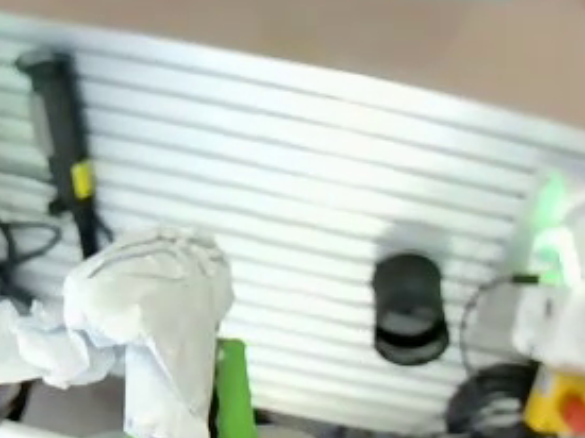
Q: Camera-to-surface at (349, 35) range?
A: ~57.9 centimetres.
Q: How much is the distance from the surface at (281, 194) to the surface at (96, 203)?
A: ~20.6 centimetres.
Q: The surface at (371, 126) and the surface at (139, 341): which of them is farther from the lens?
A: The surface at (371, 126).
Q: Compute the depth of the surface at (96, 203) in camera coordinates.
A: ~84.5 centimetres.
Q: Find the depth of the surface at (230, 147).
A: ~79.8 centimetres.
Q: Give me the range from the camera to the surface at (281, 194).
A: ~82.6 centimetres.
